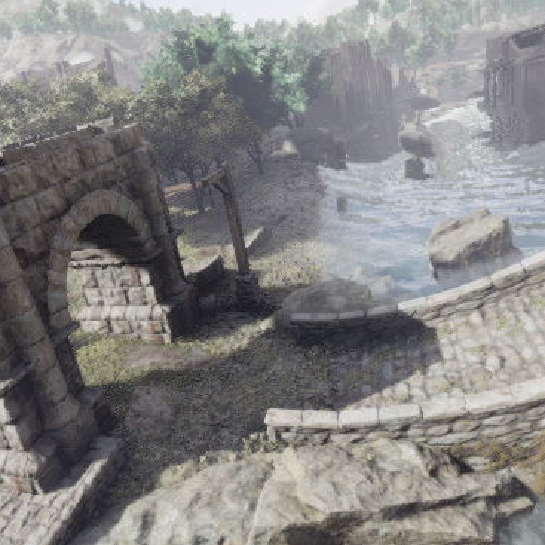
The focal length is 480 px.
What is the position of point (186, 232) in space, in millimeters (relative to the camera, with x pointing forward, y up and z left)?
(23154, 2038, 4370)

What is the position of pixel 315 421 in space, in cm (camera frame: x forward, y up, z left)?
(931, -274, -73)

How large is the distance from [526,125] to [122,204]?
54.5 meters

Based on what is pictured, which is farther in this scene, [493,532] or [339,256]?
[339,256]

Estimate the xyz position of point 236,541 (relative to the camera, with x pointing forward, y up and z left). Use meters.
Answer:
(7.93, -4.26, 0.63)

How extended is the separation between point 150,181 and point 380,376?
7.67 meters

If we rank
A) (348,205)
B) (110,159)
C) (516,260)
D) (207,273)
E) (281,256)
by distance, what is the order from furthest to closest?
1. (348,205)
2. (281,256)
3. (516,260)
4. (207,273)
5. (110,159)

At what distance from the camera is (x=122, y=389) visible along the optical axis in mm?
11658

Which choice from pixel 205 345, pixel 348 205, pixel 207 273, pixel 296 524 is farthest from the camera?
pixel 348 205

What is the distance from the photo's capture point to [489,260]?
18793 mm

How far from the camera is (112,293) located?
1370cm

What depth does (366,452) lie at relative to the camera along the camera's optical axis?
360 inches

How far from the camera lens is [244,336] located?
1403cm

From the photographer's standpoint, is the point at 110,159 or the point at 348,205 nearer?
the point at 110,159

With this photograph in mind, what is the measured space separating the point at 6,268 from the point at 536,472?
9651 mm

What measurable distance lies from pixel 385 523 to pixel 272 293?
33.2ft

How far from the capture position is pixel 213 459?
9.76 metres

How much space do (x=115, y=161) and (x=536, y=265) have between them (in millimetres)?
10002

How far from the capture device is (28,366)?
8.35 m

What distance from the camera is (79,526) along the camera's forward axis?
27.2 feet

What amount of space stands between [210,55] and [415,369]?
103ft

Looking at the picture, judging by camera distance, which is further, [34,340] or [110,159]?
[110,159]

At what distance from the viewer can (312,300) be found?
14.1m
